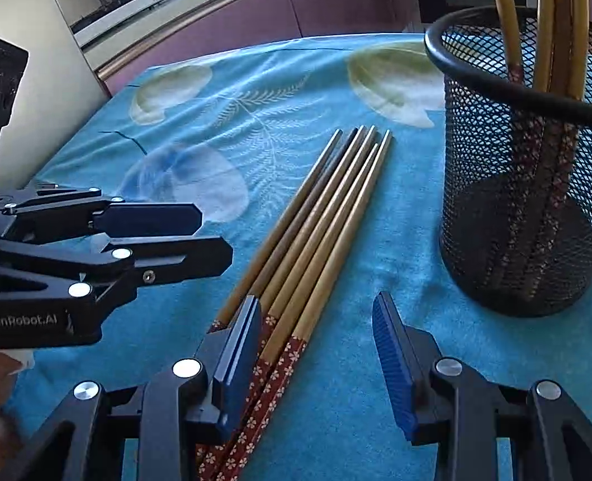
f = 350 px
[INFO] the spot at (179, 387) range from camera: 72 mm.
[INFO] depth to the spot at (339, 7): 1207 mm.
[INFO] closer: the spot at (128, 174) or the spot at (531, 164): The spot at (531, 164).
[INFO] deeper of the spot at (135, 149) and the spot at (166, 386): The spot at (135, 149).
[INFO] est. distance the spot at (135, 149) to the spot at (166, 386): 288 mm.
[INFO] camera range to the spot at (106, 414): 66 mm.
